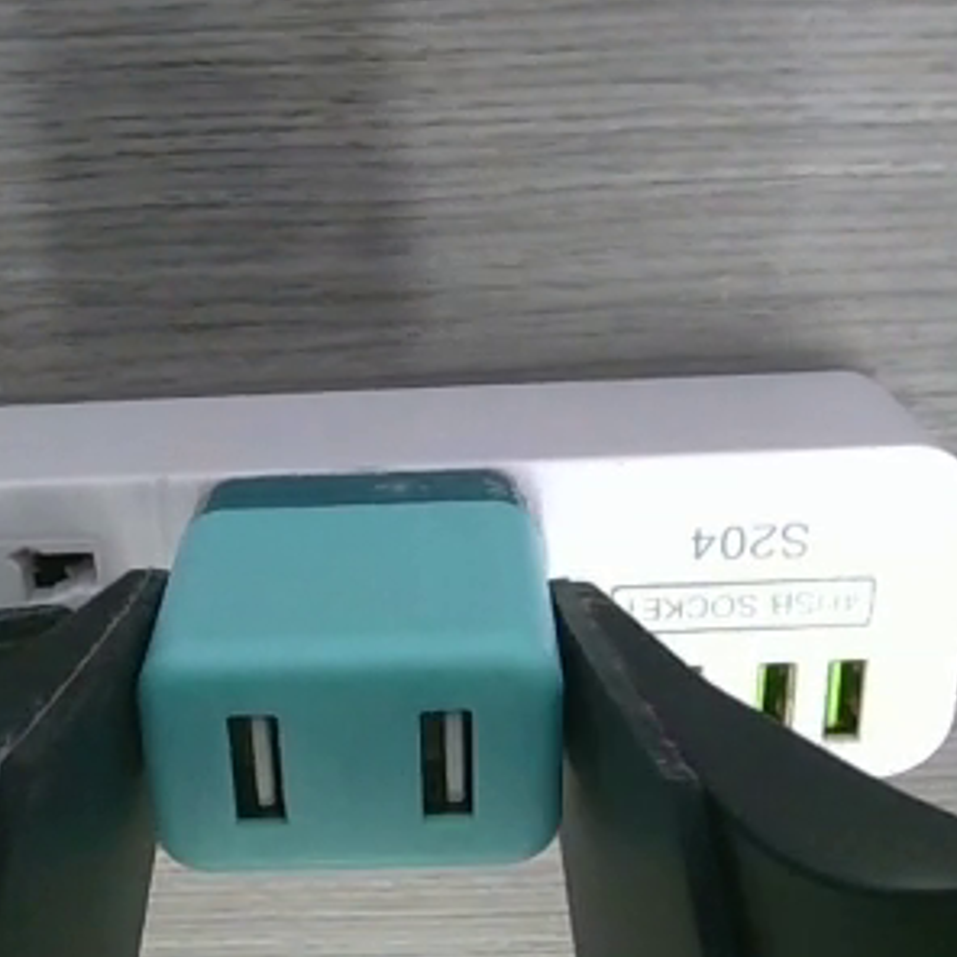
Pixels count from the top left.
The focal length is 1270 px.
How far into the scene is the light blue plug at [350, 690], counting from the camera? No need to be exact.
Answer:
5 inches
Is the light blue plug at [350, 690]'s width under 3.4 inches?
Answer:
yes
